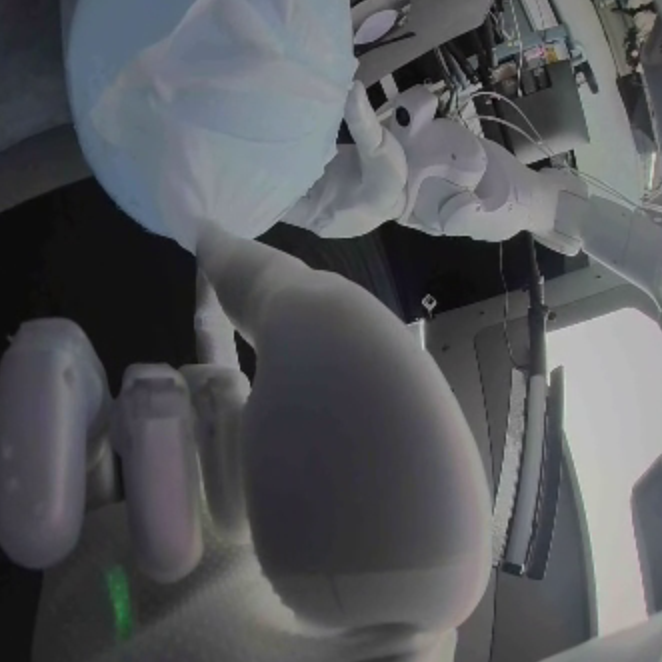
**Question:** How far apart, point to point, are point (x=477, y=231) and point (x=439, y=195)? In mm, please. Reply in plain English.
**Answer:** It comes to 69 mm.

